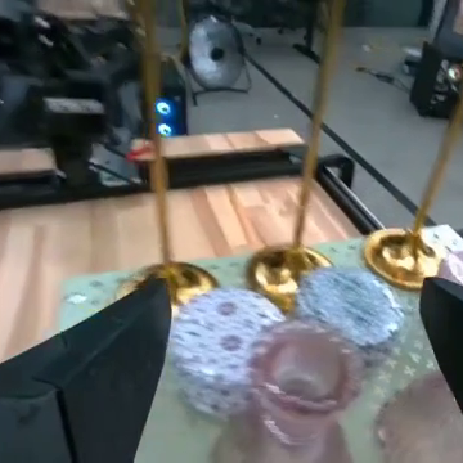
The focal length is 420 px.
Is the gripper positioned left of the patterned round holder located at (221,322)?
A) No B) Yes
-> A)
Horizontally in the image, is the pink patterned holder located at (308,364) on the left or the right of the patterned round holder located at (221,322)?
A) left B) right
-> B)
